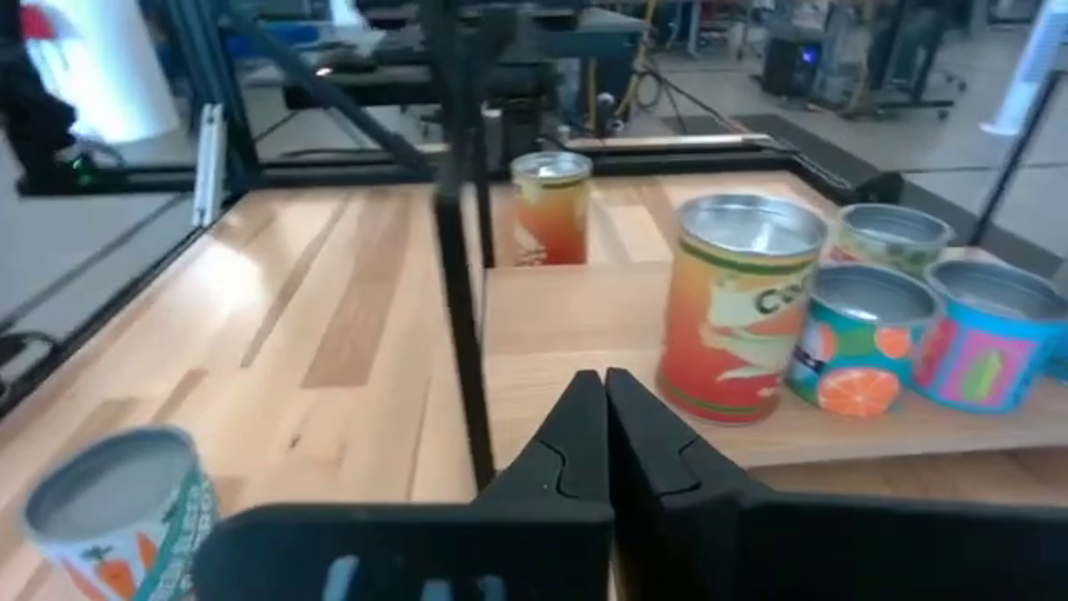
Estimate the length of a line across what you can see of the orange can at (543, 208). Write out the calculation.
True size ≈ 6.1 cm
Endpoints: (516, 208), (588, 208)
Size in pixels = 588 − 516 = 72 px
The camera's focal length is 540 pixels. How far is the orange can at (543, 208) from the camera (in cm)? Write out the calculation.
Distance from the camera = focal length × true size ÷ size in pixels = 540 × 6.1 ÷ 72 = 45.8 cm
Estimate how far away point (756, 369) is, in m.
0.261
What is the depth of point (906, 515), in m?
0.034
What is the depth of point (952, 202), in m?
2.930
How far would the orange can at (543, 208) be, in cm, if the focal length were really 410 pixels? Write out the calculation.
Distance from the camera = focal length × true size ÷ size in pixels = 410 × 6.1 ÷ 72 = 34.7 cm
